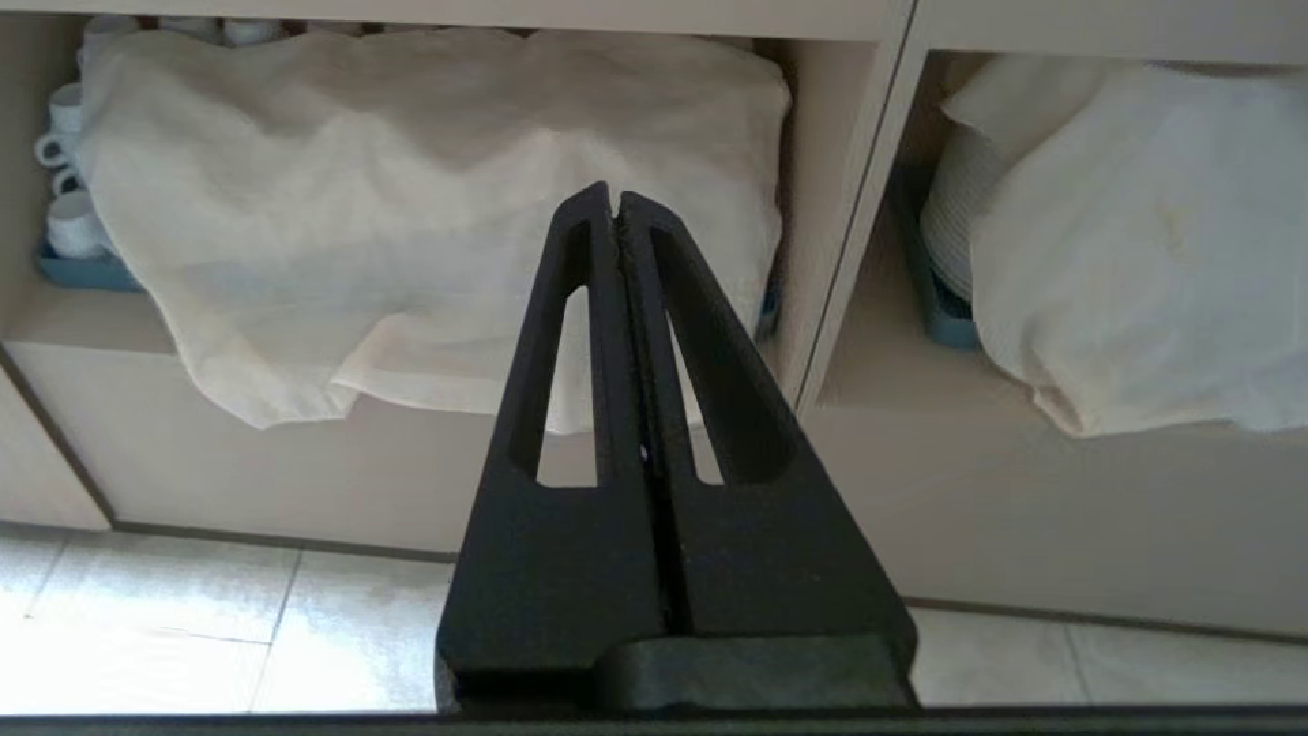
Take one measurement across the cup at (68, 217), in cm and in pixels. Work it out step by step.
True size ≈ 7.4 cm
Endpoints: (59, 196), (86, 258)
Size in pixels = √((86 - 59)² + (258 - 196)²) = 68 px
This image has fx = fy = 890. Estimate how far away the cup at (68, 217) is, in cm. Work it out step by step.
Distance = focal length · true size / size in pixels = 890 · 7.4 / 68 = 96.9 cm
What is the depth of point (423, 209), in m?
0.85
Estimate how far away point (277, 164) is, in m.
0.87
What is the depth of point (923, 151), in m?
1.00
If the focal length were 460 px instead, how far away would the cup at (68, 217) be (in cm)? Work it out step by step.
Distance = focal length · true size / size in pixels = 460 · 7.4 / 68 = 50.1 cm
